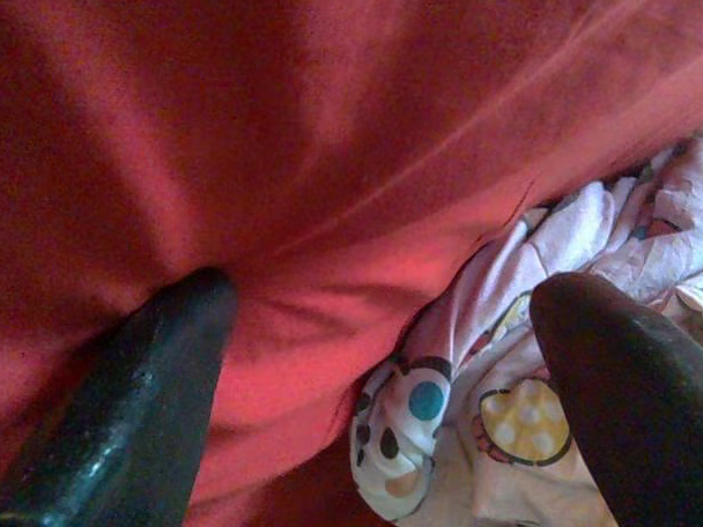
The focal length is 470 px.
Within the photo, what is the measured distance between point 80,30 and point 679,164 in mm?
614

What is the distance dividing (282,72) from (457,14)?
2.7cm

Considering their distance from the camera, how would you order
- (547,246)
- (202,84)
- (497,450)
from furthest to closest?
(547,246) > (497,450) > (202,84)

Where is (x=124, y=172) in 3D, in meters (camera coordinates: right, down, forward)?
(-0.033, -0.013, 0.066)

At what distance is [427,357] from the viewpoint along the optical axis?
342 mm

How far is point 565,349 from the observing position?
0.294ft

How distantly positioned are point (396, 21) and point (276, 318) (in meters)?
0.083

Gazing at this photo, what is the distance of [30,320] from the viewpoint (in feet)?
0.247

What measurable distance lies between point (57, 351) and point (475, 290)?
0.319 meters

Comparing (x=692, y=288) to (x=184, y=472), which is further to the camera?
(x=692, y=288)

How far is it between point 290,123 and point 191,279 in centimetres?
3.0

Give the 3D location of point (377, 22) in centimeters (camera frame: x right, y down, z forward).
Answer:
(0.4, -3.4, 6.5)

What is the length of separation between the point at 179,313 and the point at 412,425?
28.4 cm

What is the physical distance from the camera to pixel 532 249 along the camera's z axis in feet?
1.291

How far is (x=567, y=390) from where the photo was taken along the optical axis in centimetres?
9.0

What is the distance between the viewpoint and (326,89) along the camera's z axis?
0.224 feet

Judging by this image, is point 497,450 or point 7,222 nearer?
point 7,222

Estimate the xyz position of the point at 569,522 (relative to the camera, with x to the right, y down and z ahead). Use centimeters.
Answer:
(15.0, 17.9, 31.4)

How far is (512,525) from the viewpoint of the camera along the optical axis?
1.154ft

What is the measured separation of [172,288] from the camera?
75 millimetres

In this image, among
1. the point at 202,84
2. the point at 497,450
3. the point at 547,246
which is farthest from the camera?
the point at 547,246

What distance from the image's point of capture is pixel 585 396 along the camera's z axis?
82mm

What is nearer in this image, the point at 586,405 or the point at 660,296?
the point at 586,405
